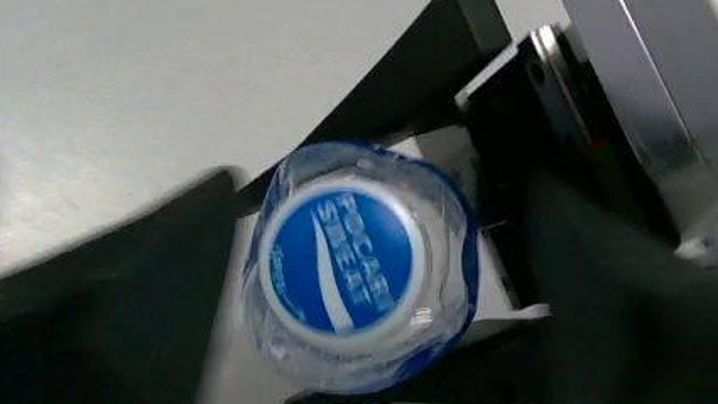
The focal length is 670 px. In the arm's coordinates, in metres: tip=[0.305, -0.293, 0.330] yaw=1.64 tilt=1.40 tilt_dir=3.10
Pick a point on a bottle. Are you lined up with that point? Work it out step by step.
Bottle: pixel (359, 296)
Where the gripper would land if lowered vertically: (362, 196)
Error right in the picture ≈ 0.002 m
Error up in the picture ≈ -0.022 m
Picture right, in the arm's axes = (cos(yaw), sin(yaw)) = (cos(1.64), sin(1.64)) = (-0.069, 0.998)
Picture up, in the arm's axes = (-sin(yaw), cos(yaw)) = (-0.998, -0.069)
Move = error right * picture right + error up * picture up = 0.002 * (-0.069, 0.998) + (-0.022) * (-0.998, -0.069) = (0.022, 0.004) m
Goal = tip + move = (0.305, -0.293) + (0.022, 0.004) = (0.327, -0.289) m
Length of the move = sqrt(0.022^2 + 0.004^2) = 0.022 m
Lined up (within 0.02 m)? 0.022 >= 0.02, so no
